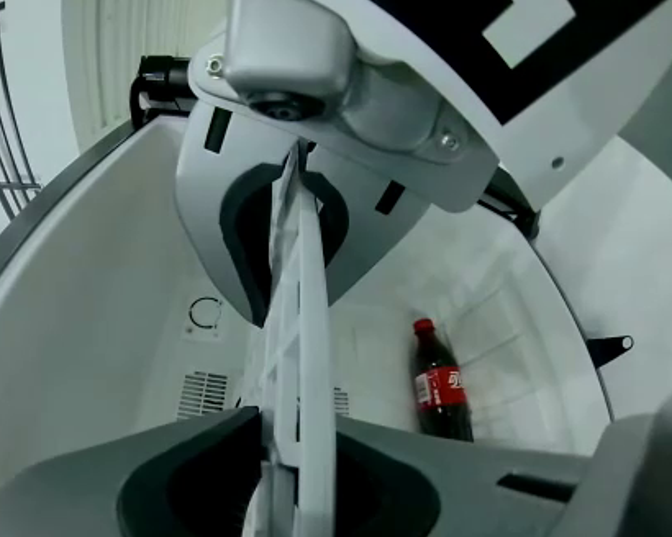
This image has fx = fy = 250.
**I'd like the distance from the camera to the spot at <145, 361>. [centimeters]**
17.8 centimeters.

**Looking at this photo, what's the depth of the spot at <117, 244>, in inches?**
4.8 inches.

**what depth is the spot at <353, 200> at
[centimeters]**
9.6 centimeters.

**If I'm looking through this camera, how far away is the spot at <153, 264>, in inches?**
7.1 inches.

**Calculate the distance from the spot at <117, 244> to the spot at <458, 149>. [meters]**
0.188 meters.

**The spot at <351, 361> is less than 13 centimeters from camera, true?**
No.

